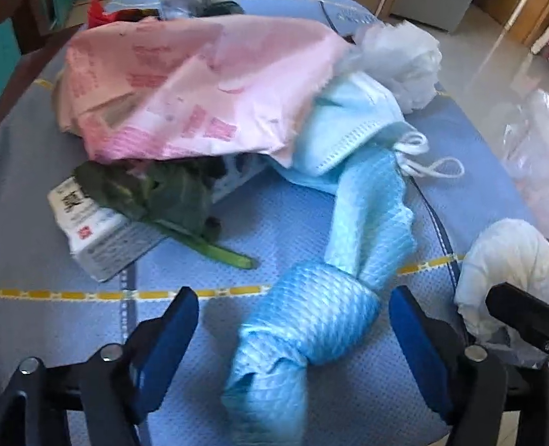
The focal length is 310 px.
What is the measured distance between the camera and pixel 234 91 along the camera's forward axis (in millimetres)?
120

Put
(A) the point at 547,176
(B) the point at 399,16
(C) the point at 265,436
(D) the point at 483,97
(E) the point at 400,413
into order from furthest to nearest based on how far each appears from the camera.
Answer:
(B) the point at 399,16, (D) the point at 483,97, (A) the point at 547,176, (E) the point at 400,413, (C) the point at 265,436

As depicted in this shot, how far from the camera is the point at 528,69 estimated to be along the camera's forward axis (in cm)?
188.1

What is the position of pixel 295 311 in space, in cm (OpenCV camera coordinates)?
(0.7, 3.0, 10.4)

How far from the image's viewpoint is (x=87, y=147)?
0.384ft

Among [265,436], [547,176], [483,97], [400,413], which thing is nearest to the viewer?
[265,436]

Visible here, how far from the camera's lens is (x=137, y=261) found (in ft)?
0.44

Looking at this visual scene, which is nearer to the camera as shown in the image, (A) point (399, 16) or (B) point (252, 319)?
(B) point (252, 319)

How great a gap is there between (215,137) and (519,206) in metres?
0.23

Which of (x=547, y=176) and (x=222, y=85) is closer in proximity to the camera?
(x=222, y=85)

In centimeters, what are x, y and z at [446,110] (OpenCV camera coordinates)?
(15.0, -9.8, 23.1)

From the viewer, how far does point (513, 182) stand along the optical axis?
216 mm

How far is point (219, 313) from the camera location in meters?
0.13

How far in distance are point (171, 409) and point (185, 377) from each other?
0.052 feet

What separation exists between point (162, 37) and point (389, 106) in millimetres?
107

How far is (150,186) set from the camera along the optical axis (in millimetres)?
117

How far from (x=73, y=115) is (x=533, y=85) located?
284.6cm

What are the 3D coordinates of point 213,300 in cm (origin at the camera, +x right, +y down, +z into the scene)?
(-2.7, 3.4, 13.1)

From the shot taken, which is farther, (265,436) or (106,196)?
(106,196)

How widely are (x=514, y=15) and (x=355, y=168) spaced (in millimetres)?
4644

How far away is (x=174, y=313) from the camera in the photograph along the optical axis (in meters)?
0.10

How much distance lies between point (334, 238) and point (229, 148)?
0.05 meters

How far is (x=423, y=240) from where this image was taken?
0.517 ft
